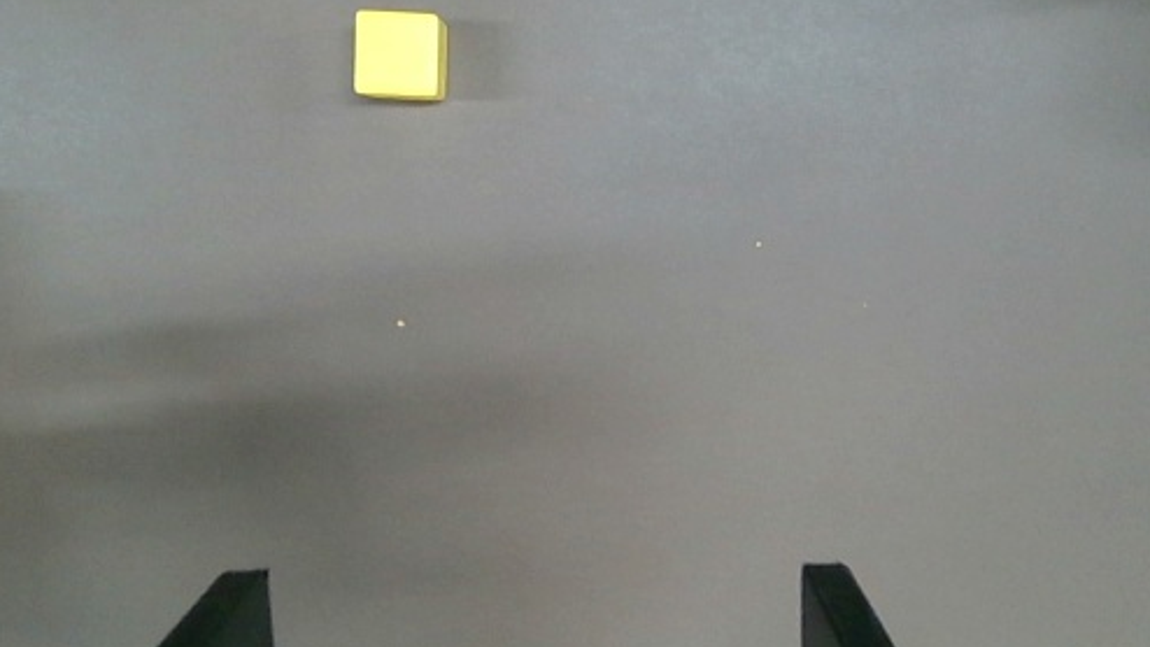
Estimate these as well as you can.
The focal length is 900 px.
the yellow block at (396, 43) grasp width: 5.3 cm
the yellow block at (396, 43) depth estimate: 53.9 cm
